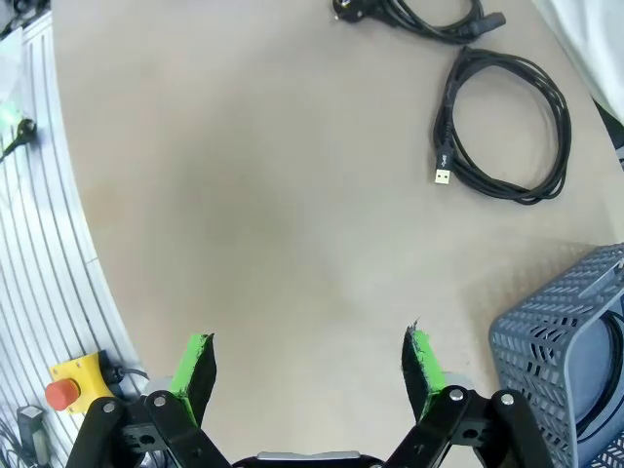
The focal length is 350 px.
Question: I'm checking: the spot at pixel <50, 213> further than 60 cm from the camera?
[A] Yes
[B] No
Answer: B

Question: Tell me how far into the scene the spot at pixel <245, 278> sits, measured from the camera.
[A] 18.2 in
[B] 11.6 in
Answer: B

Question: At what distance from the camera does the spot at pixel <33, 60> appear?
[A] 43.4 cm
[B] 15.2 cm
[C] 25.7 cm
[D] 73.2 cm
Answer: A

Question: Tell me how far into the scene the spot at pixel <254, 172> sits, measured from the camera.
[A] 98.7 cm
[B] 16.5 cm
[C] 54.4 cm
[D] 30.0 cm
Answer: D

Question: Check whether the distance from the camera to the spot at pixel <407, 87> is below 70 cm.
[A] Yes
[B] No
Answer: A

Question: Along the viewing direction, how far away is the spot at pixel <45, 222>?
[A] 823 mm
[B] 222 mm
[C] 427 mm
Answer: C

